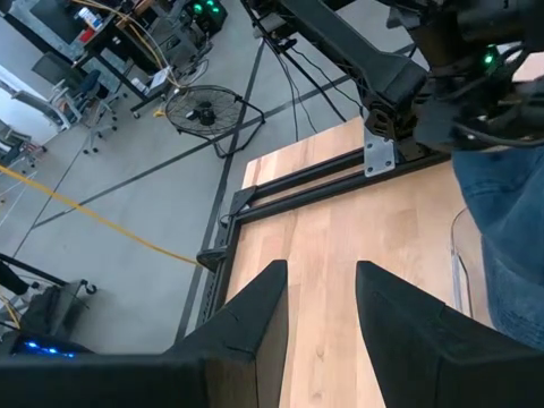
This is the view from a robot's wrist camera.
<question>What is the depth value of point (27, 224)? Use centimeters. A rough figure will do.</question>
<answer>476 centimeters</answer>
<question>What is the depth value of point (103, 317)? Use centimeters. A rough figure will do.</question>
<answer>253 centimeters</answer>
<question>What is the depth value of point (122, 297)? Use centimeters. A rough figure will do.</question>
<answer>253 centimeters</answer>
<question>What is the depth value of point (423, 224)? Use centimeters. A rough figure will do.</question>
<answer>51 centimeters</answer>
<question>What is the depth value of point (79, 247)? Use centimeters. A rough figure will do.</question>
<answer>345 centimeters</answer>
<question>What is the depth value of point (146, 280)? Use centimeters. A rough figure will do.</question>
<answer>248 centimeters</answer>
